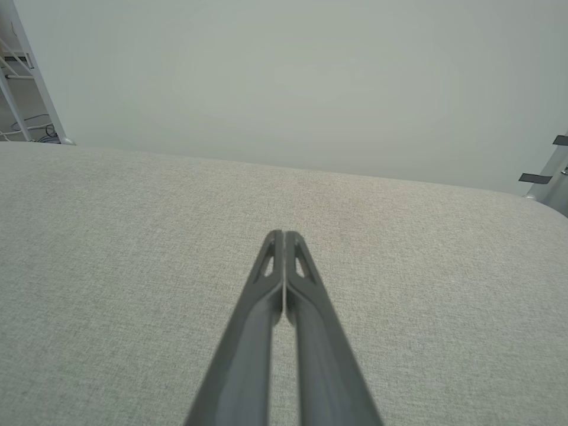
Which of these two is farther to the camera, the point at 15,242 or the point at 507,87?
the point at 507,87

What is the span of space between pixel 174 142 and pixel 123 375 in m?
0.619

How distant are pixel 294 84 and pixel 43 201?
1.563 feet

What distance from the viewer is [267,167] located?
0.458 m

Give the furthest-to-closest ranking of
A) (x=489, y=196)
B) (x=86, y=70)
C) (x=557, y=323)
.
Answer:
(x=86, y=70)
(x=489, y=196)
(x=557, y=323)

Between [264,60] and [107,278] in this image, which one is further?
[264,60]

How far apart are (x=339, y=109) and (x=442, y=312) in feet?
1.537

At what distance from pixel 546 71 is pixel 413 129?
23.9 cm

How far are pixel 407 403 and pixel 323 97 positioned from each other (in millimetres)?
546

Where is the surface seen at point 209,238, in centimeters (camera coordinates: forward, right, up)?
(30.3, -7.9, -2.7)

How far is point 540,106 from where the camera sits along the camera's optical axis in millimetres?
554

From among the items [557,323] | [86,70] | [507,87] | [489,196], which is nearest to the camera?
[557,323]

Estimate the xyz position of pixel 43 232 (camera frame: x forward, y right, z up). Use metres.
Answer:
(0.294, -0.256, -0.021)

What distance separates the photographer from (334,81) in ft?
1.902

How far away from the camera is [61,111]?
0.713 metres

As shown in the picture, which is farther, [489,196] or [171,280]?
[489,196]

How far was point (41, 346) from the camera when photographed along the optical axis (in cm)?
20.7

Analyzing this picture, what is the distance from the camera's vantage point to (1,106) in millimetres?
1647

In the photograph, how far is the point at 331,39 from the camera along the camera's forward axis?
0.534 metres

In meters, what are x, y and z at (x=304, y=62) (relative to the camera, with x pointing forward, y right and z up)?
(0.565, 0.040, 0.295)

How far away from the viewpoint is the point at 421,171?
2.208ft

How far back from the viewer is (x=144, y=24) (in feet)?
1.834

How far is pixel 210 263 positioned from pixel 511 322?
0.274m
